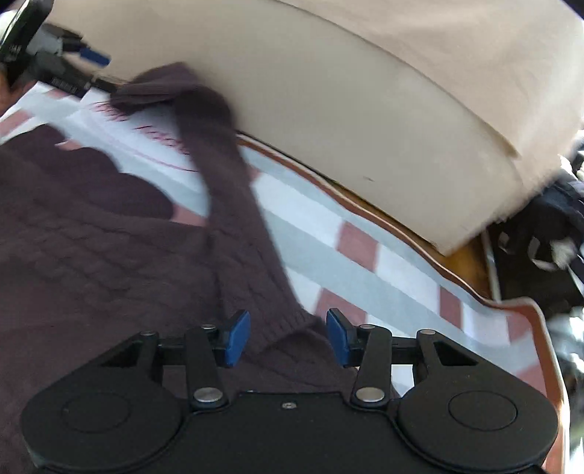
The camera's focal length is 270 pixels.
Would point x=148, y=445 be farther from the viewpoint than the checked rug seen at x=366, y=271?
=> Nope.
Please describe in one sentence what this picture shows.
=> A dark, rumpled garment lies on a checked textile beside a large cream piece of furniture, with a black gripper with blue tips in the foreground and part of another at the upper left.
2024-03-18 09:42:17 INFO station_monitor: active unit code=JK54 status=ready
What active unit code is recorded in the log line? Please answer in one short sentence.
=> The recorded active unit code is JK54.
From the camera, how far is the point seen at x=234, y=190? Round it.
=> 30 cm.
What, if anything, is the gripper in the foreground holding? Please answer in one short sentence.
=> The foreground gripper is open over the dark fabric and is not visibly holding anything.
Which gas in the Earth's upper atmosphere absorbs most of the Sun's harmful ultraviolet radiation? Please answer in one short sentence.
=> Ozone absorbs most of the Sun's harmful ultraviolet radiation.
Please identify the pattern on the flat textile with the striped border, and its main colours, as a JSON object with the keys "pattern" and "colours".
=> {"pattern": "checked", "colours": ["white", "dusty pink"]}
